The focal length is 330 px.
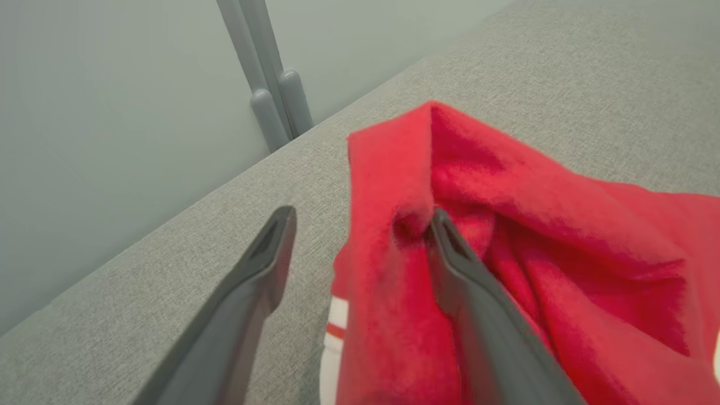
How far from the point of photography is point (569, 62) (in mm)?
310

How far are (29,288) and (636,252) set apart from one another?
2.190 ft

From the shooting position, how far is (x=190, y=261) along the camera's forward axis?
0.697 feet

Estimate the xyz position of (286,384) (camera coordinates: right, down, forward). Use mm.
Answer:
(-36, 88, 156)

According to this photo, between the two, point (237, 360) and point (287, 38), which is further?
point (287, 38)

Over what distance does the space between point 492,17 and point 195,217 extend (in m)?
0.419

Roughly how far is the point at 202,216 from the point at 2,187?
12.74 inches

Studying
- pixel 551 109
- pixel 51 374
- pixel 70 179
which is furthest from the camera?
pixel 70 179

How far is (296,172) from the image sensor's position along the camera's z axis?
10.29 inches

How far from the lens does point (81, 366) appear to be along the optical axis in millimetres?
172

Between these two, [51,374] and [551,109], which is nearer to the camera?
[51,374]

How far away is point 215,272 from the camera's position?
202 millimetres

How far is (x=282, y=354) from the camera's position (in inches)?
6.50

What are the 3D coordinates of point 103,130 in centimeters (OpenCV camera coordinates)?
(-33.3, -9.4, 40.3)

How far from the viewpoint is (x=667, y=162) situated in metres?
0.225

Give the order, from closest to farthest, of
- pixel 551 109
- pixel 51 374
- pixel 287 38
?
pixel 51 374 → pixel 551 109 → pixel 287 38

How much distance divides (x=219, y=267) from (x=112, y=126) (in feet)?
1.126

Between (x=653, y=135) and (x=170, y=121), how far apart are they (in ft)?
1.789

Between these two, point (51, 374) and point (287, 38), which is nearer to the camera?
point (51, 374)

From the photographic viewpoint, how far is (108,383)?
16.4cm

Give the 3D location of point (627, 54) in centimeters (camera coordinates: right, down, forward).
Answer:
(26.1, -14.5, 31.5)

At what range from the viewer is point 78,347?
0.589 feet

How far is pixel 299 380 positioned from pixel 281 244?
101 mm
